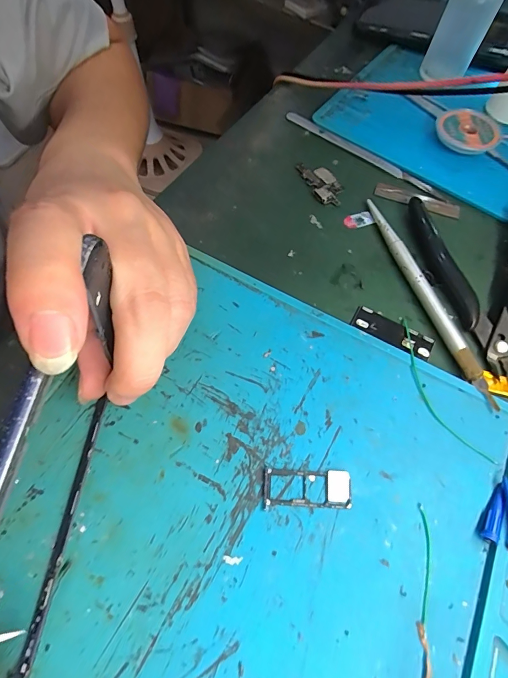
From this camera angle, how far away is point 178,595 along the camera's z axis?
146 mm

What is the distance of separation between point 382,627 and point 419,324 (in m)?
0.142

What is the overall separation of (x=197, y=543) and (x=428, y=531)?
0.323 ft

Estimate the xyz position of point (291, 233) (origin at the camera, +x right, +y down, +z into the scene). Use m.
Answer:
(0.023, -0.065, 0.235)

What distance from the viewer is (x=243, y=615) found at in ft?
0.475

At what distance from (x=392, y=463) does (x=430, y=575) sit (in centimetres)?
4.5

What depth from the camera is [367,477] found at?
17.0cm

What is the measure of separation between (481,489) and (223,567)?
0.389 ft

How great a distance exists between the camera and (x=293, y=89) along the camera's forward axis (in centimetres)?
28.9

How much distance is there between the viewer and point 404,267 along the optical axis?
221 millimetres

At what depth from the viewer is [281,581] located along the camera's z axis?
0.151 m

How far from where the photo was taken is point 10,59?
0.762 feet

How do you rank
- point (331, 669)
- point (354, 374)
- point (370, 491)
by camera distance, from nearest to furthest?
1. point (331, 669)
2. point (370, 491)
3. point (354, 374)

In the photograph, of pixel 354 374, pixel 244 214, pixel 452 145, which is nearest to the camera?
pixel 354 374

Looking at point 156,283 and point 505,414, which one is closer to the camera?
point 156,283

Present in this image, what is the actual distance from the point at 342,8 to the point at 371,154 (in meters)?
0.745

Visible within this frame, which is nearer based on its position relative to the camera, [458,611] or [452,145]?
[458,611]

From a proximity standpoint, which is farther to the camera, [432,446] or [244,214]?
[244,214]

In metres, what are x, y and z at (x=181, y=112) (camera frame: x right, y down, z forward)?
(-0.254, -0.792, 1.322)

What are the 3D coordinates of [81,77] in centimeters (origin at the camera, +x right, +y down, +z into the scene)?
(-13.2, -19.9, 28.8)

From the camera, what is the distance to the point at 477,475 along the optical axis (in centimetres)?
17.4

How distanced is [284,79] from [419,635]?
350 mm

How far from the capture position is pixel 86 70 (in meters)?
0.291
